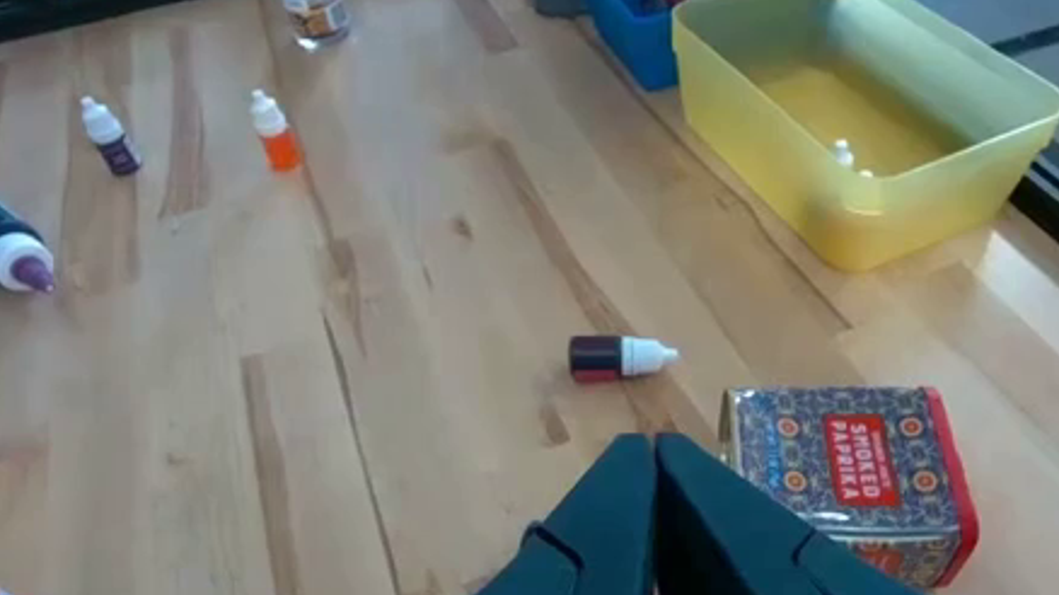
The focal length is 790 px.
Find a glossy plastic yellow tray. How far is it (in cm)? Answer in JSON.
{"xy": [823, 64], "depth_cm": 50.5}
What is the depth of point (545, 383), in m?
0.36
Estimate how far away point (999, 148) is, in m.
0.36
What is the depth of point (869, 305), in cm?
38.3
